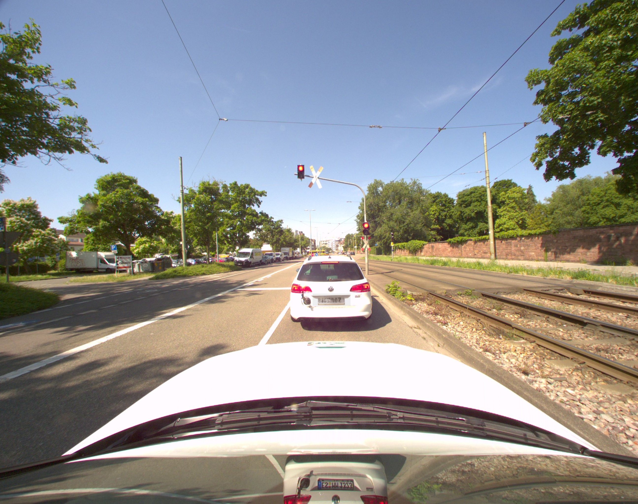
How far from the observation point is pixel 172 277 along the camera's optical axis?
19.6m

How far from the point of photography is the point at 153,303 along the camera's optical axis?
8.02 meters

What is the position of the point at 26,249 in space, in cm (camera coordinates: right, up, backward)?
(-3341, 7, -2683)

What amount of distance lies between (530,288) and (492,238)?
14630 mm

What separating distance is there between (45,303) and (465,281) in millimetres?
16035

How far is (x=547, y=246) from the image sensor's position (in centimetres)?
1575

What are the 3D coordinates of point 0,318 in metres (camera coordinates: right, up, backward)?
(-9.72, -2.02, -7.19)

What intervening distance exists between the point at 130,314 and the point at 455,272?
1436cm

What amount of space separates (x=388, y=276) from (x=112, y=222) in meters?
24.5

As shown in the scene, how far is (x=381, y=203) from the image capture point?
178ft

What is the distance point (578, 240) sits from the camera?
45.4ft

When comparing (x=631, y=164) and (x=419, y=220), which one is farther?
(x=419, y=220)

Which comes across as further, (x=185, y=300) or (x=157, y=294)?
(x=157, y=294)

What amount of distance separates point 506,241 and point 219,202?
2695 centimetres

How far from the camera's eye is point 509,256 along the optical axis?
1891cm

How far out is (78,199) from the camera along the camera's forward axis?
20627 millimetres

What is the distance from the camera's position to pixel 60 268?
38126 millimetres

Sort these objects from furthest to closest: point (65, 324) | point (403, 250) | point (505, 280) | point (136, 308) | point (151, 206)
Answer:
point (403, 250) → point (151, 206) → point (505, 280) → point (136, 308) → point (65, 324)

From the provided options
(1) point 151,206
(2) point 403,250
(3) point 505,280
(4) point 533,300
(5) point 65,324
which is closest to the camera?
(5) point 65,324

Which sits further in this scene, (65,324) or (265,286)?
(265,286)

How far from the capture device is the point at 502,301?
6535mm

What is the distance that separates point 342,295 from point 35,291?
13.4 m

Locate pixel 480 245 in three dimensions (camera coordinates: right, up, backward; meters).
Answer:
(14.90, 0.46, -22.66)
